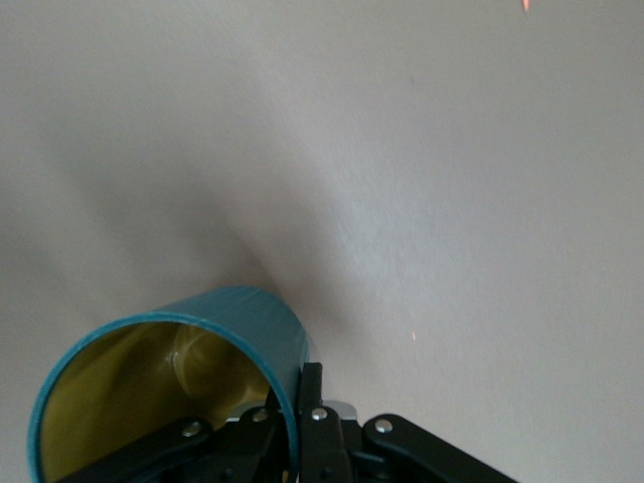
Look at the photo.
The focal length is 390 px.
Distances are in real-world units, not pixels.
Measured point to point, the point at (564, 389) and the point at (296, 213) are 19 cm apart.
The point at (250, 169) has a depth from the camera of 21 cm.
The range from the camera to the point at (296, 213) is 21 cm.
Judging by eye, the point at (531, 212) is 22 cm from the camera.
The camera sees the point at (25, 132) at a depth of 20 cm.
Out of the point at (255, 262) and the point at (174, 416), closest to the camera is the point at (174, 416).
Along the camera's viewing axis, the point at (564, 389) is 23 cm out.
